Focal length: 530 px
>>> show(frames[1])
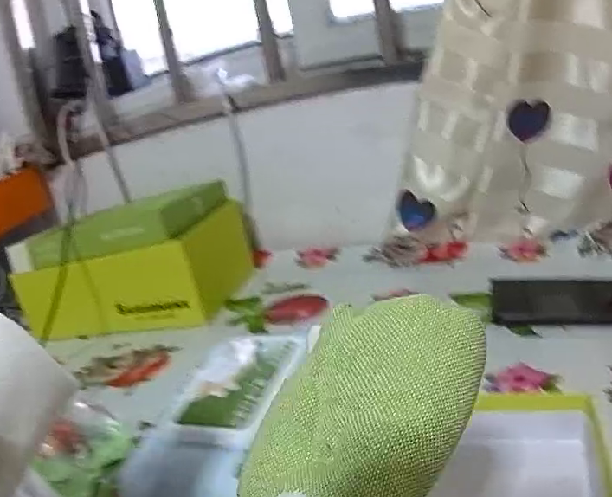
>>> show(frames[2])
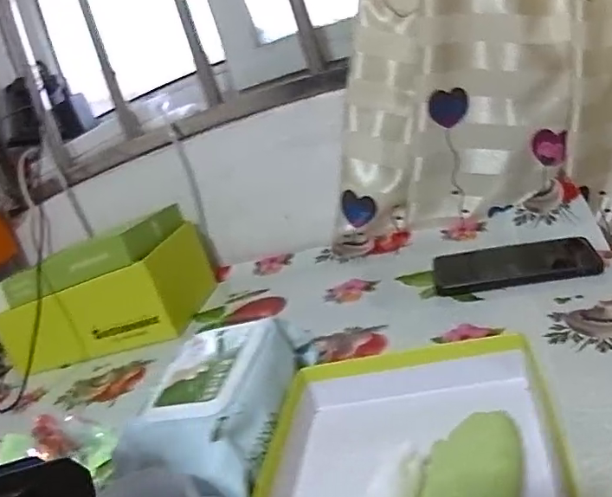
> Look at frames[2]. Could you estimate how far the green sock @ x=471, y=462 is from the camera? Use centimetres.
It's about 20cm away.
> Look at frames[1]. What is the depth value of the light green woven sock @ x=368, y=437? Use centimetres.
Around 11cm.
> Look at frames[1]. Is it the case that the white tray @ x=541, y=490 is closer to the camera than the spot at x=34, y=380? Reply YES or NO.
NO
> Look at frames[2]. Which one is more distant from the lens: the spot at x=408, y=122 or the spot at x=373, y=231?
It's the spot at x=373, y=231.
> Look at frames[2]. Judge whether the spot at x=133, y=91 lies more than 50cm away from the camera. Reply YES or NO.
YES
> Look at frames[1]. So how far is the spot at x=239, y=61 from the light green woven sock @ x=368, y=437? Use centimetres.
68cm or so.
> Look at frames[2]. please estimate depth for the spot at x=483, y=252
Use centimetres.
About 53cm from the camera.
